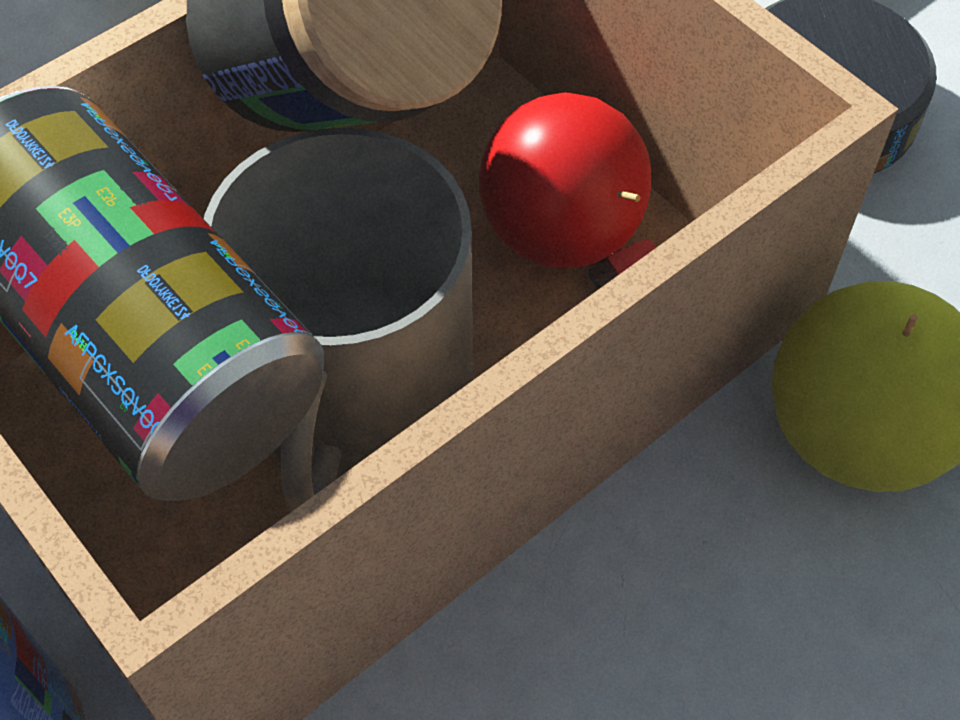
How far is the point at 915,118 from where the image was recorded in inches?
22.22

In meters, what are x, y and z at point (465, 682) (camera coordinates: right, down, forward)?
(-0.005, 0.112, 0.469)

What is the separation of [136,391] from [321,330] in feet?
0.575

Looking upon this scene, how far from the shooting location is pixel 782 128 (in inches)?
19.11

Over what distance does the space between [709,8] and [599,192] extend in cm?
7.7

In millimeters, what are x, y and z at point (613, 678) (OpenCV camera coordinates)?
(46, 111, 470)

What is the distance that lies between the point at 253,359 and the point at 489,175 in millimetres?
182

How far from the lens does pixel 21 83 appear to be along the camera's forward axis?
1.492 ft

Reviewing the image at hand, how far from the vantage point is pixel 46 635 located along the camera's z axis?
18.84 inches

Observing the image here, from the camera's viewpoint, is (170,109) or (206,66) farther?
(170,109)

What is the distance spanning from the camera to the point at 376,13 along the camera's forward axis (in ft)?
1.313

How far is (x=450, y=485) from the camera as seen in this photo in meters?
0.408

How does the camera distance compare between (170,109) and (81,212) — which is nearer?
(81,212)

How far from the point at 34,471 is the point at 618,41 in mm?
281

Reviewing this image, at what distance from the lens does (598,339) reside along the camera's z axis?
0.408 metres

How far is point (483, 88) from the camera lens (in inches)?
24.01
